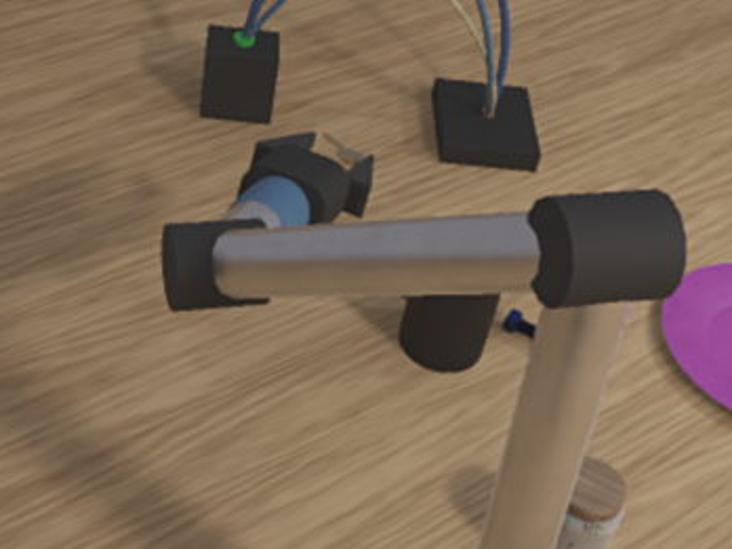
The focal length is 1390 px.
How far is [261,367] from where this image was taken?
4.327ft

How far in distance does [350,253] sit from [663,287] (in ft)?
0.663

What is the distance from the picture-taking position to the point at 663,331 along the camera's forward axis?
1.447 m

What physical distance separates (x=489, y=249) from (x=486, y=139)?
2.648ft

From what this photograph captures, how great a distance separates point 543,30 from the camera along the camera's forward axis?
182.9 centimetres

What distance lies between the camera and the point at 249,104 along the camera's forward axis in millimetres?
1565

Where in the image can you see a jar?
[587,524]

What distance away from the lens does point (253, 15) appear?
1.522 meters

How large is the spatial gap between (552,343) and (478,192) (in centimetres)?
78.0

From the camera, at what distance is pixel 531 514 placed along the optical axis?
86.8cm

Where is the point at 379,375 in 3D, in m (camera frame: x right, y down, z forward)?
(0.013, 0.097, 1.336)

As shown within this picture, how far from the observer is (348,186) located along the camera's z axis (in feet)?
3.699

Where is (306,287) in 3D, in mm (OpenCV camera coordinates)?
(-39, 8, 901)

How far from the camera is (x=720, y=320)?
1.467m
